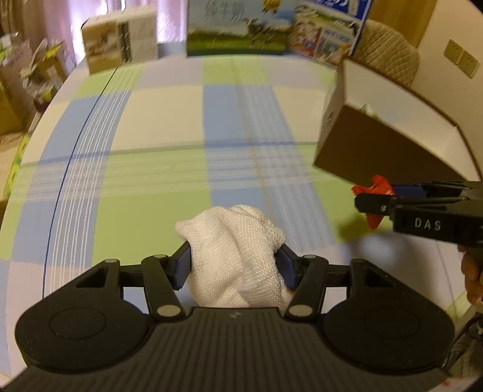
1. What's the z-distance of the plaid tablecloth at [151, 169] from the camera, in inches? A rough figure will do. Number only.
11
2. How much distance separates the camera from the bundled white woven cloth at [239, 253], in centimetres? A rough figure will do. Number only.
12
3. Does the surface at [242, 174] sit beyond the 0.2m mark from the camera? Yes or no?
yes
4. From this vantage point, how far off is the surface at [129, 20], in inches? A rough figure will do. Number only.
14
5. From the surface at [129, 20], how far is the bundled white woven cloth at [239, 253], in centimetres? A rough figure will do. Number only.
53
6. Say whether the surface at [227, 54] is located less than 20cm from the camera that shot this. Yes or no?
no
